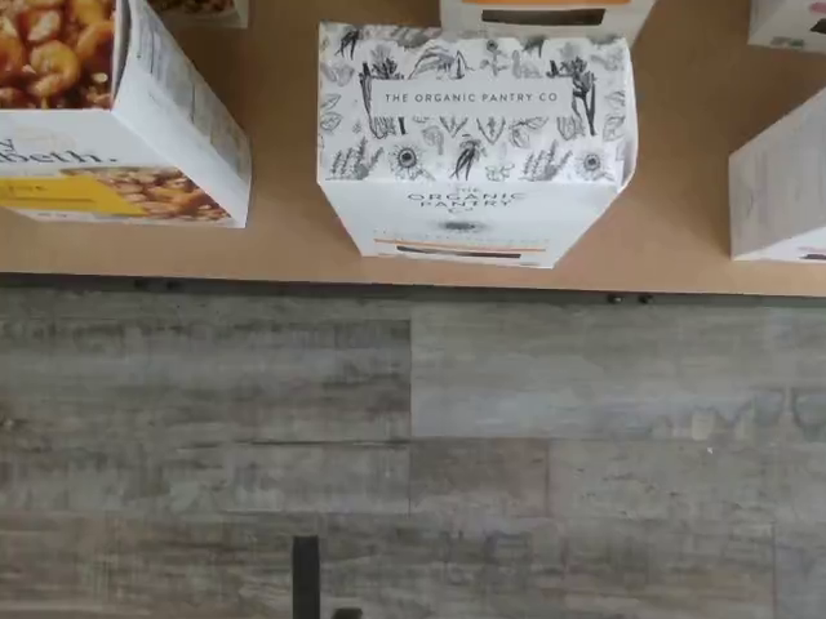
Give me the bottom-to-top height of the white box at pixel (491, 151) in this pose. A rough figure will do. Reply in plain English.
It's 19 centimetres tall.
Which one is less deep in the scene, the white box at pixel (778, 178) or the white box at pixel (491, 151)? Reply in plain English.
The nearer one is the white box at pixel (491, 151).
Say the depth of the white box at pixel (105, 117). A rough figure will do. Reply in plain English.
I'd say 29 centimetres.
